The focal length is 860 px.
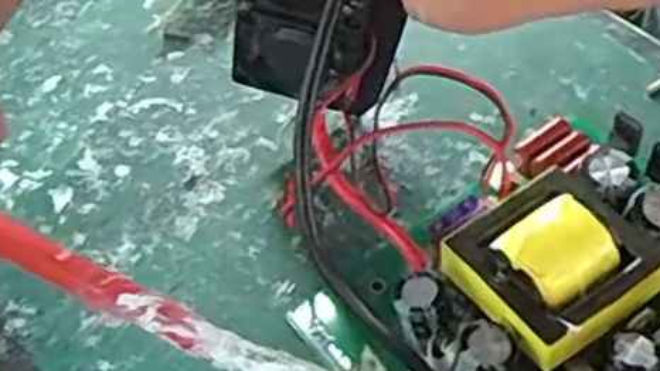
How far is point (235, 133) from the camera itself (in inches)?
13.42

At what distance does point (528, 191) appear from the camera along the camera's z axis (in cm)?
26.5

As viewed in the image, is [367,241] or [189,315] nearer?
[189,315]

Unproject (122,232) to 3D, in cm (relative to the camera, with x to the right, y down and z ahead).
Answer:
(-7.7, 1.8, 31.6)

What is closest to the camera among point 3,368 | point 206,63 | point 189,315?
point 189,315

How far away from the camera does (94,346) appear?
28.5 cm

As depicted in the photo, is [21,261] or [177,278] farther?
[177,278]

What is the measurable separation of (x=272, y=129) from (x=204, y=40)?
0.066m

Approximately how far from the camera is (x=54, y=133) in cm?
35.5

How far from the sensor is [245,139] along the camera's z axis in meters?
0.338

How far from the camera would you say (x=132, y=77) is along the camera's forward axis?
371 millimetres

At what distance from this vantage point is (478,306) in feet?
0.834

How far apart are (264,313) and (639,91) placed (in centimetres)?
16.3

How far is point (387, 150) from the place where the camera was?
323 mm

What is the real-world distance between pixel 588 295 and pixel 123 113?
203 mm

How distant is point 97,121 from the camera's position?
0.355 metres

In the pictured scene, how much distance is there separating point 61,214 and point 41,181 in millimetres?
21

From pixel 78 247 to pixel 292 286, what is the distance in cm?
8.5

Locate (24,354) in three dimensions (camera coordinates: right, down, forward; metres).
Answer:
(-0.104, 0.057, 0.287)

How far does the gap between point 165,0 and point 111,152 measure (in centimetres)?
8.8

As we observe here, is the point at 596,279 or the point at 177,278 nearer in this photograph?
the point at 596,279

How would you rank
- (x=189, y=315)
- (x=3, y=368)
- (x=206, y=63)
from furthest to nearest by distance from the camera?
(x=206, y=63)
(x=3, y=368)
(x=189, y=315)

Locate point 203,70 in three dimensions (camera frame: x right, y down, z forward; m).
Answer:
(-0.055, -0.050, 0.367)
